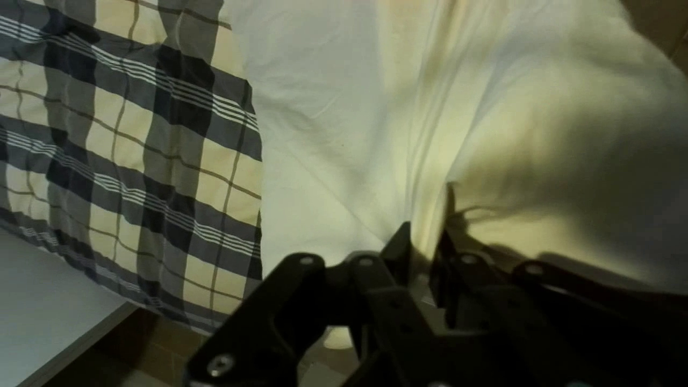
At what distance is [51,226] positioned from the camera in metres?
1.145

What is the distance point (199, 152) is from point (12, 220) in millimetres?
793

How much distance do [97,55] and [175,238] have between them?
0.449m

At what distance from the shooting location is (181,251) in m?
1.008

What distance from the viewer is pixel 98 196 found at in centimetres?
102.0

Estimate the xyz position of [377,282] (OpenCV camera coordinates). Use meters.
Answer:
(0.009, 0.025, 0.113)

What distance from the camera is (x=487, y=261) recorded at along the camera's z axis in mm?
132

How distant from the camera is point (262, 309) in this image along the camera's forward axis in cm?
10.1

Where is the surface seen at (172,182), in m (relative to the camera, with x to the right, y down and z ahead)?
(-0.409, -0.032, 0.925)

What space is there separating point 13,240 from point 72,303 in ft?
1.127

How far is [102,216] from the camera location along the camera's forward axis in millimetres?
1041

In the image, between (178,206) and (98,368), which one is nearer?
(178,206)

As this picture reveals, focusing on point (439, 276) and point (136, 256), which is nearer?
point (439, 276)

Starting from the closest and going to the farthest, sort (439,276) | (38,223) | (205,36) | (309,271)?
(309,271), (439,276), (205,36), (38,223)

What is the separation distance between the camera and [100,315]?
130.3cm

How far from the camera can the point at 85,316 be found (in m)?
1.286

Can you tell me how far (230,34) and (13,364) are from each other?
116.2cm

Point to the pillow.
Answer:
[327,134]
